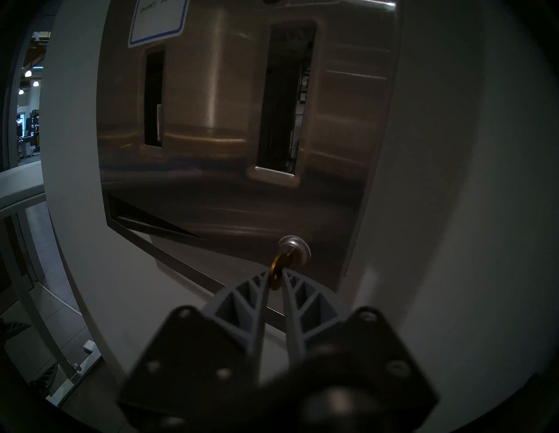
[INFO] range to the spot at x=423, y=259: 24.0 centimeters
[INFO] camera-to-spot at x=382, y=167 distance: 22.1 centimeters
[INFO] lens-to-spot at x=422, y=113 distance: 19.5 centimeters
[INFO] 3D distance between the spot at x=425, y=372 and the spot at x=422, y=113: 39.5 centimeters
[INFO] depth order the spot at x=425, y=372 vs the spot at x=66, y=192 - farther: the spot at x=66, y=192
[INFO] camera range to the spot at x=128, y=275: 37.2 centimeters
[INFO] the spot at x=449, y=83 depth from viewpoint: 17.7 centimeters
